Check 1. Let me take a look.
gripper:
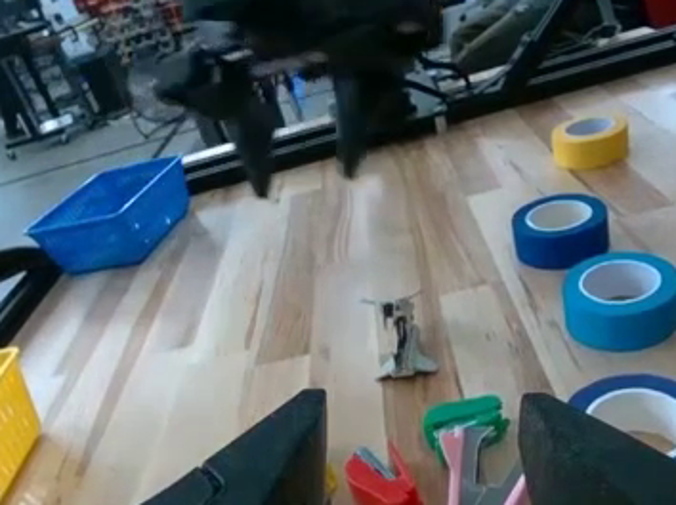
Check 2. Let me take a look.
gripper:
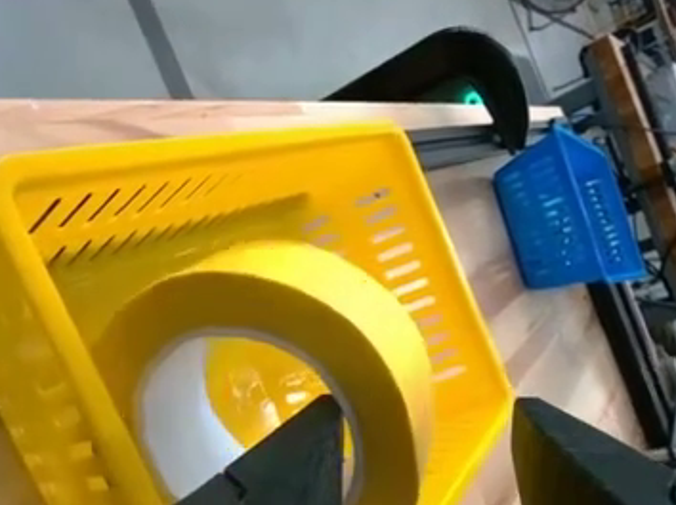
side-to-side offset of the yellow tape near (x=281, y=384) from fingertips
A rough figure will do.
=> Something like 40 millimeters to the left.
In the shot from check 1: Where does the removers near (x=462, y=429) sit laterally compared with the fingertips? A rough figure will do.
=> Close to 32 millimeters to the right.
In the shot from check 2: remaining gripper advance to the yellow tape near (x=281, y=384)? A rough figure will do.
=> That'd be 90 millimeters.
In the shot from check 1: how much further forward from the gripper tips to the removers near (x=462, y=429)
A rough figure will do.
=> 155 millimeters forward.
